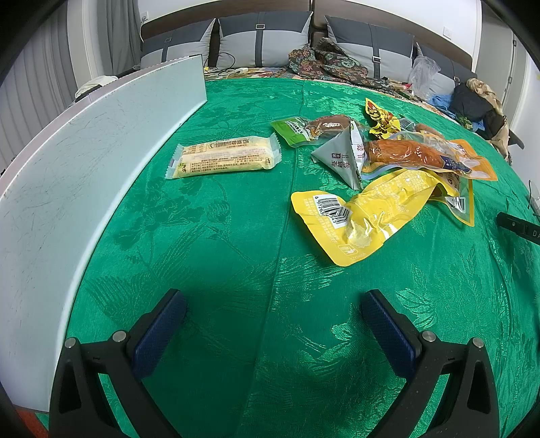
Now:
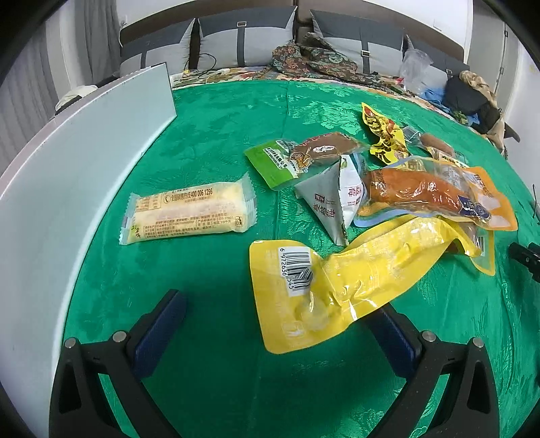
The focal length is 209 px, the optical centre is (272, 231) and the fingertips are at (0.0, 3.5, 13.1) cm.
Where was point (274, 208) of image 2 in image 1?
[293, 158]
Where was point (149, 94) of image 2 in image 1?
[186, 79]
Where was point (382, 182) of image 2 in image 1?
[378, 148]
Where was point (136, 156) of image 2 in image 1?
[175, 126]
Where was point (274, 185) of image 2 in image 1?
[292, 143]
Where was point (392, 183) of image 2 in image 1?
[386, 149]
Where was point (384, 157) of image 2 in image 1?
[381, 136]
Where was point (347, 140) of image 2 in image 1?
[350, 120]
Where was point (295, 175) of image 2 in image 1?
[308, 139]
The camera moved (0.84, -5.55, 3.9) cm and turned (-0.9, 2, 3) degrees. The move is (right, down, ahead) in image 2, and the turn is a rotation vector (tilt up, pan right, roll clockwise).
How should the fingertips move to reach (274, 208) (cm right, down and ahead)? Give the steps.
Same point in image 1: (293, 158)
Lens distortion: too large to triangulate
Depth by eye: about 15.0 cm
Right of the camera = (x - centre x) * depth / focal length = (274 - 272) * 15.0 / 209 = 0.1 cm
Down from the camera = (y - centre y) * depth / focal length = (208 - 231) * 15.0 / 209 = -1.7 cm
From the fingertips = (right, down, depth) - fingertips = (0.1, -1.7, 15.0) - (0.0, 3.5, 13.1) = (0.1, -5.2, 1.9) cm
Would the fingertips close on that exact spot? no
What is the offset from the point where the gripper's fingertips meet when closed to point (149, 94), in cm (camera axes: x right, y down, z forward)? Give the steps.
Same point in image 1: (186, 79)
Lens distortion: too large to triangulate
Depth by eye: about 18.6 cm
Right of the camera: about -15.5 cm
Down from the camera: about -17.3 cm
From the fingertips = (right, down, depth) - fingertips = (-15.5, -17.3, 18.6) - (0.0, 3.5, 13.1) = (-15.5, -20.8, 5.5) cm
Would the fingertips close on that exact spot? no
